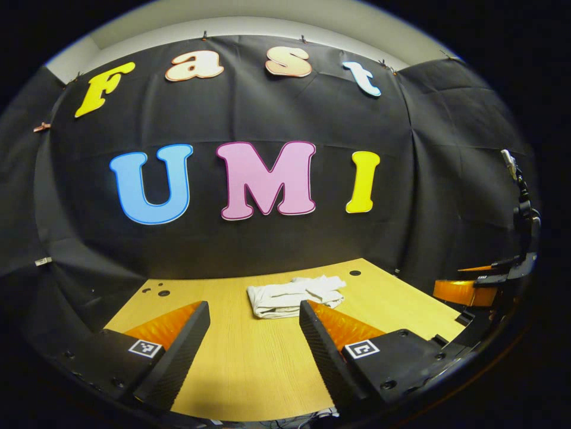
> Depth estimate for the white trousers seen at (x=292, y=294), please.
64.9cm
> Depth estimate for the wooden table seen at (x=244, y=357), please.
35.6cm
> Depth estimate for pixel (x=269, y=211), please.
69.0cm
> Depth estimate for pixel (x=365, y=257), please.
93.3cm
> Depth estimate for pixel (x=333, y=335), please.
10.1cm
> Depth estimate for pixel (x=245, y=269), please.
77.4cm
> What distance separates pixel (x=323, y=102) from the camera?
63.2cm
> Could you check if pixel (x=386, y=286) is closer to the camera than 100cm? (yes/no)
Yes
